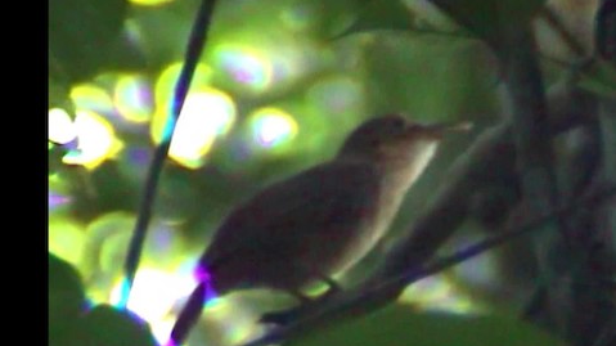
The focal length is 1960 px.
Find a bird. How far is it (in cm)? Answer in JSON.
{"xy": [317, 216], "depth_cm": 79.0}
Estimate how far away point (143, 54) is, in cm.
79.1
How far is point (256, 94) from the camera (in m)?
0.811
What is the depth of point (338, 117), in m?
0.796
